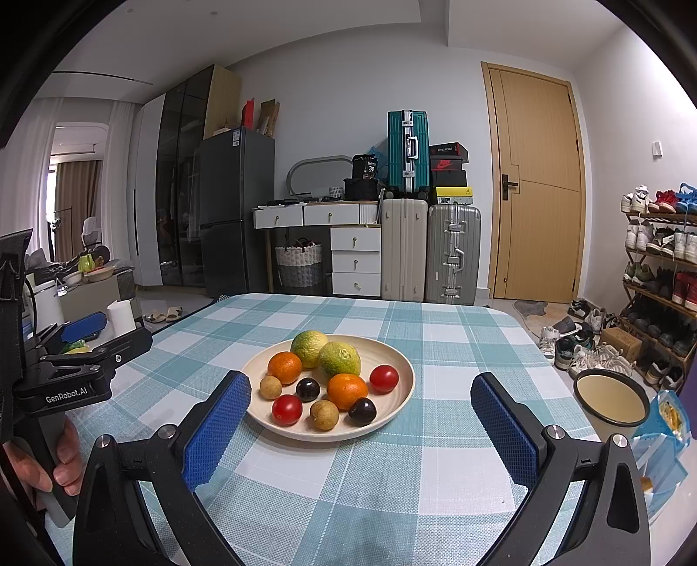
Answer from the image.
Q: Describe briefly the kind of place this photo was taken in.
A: a room in a home
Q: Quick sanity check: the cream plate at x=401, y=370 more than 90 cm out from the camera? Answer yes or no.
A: no
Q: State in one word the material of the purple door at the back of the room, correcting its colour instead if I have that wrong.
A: tan
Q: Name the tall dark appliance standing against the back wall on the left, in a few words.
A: a dark grey refrigerator
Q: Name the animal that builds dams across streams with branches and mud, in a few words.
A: a beaver
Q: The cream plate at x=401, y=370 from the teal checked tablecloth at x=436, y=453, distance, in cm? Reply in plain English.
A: 14.1 cm
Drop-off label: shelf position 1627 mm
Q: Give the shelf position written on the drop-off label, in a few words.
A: 1627 mm
